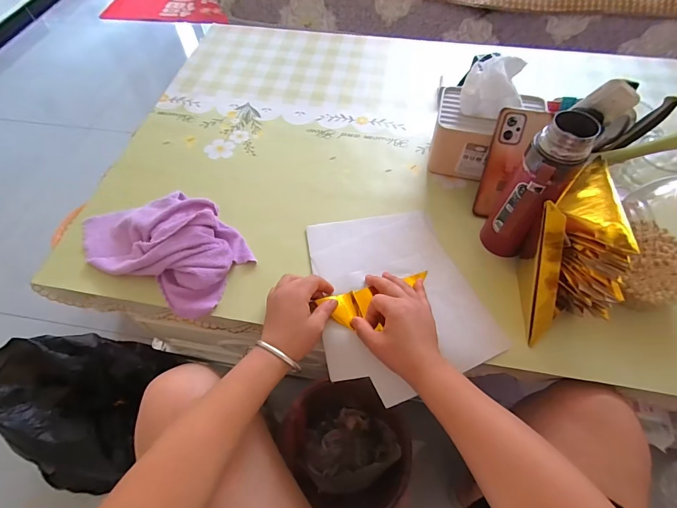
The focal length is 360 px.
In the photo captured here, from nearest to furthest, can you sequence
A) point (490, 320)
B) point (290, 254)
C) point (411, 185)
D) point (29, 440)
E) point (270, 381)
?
point (270, 381) → point (490, 320) → point (290, 254) → point (411, 185) → point (29, 440)

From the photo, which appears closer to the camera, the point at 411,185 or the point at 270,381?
the point at 270,381

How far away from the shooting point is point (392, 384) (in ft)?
1.509

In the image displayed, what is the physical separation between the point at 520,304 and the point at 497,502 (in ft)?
0.830

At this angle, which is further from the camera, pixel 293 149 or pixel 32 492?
pixel 32 492

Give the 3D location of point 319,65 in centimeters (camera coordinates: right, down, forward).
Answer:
(-4.5, -43.6, 82.0)

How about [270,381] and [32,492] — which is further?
[32,492]

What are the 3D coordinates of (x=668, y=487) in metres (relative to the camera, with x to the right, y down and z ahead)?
(0.709, 0.503, 0.765)

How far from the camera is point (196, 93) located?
775 mm

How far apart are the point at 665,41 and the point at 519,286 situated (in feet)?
3.922

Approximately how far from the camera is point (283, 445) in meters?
0.623

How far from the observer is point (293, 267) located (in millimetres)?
534

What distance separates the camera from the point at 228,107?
752 mm

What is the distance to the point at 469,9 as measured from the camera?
3.822 ft

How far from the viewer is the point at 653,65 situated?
77.3 cm

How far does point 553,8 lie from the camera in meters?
1.116

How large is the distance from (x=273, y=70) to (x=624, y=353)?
2.757 ft

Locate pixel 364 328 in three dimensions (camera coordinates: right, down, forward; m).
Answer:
(0.032, 0.094, 0.448)

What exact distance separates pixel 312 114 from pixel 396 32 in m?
0.727

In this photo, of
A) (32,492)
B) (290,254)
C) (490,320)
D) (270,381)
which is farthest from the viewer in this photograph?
(32,492)

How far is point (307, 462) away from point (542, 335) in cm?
46.5

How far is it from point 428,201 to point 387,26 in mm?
926

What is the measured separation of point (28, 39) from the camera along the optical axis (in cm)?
203.2
